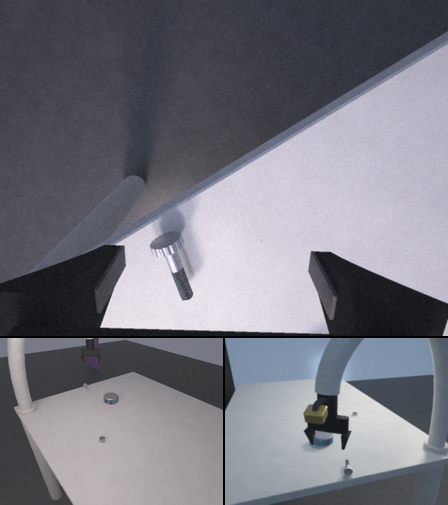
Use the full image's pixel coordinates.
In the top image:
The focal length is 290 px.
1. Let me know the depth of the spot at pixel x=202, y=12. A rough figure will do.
99 cm.
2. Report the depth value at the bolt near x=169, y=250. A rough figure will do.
24 cm.
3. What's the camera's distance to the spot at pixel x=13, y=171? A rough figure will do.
113 cm.
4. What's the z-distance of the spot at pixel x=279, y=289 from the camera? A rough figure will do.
29 cm.
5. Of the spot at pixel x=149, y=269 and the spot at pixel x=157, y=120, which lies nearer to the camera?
The spot at pixel x=149, y=269.
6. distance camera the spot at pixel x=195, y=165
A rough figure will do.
114 cm.
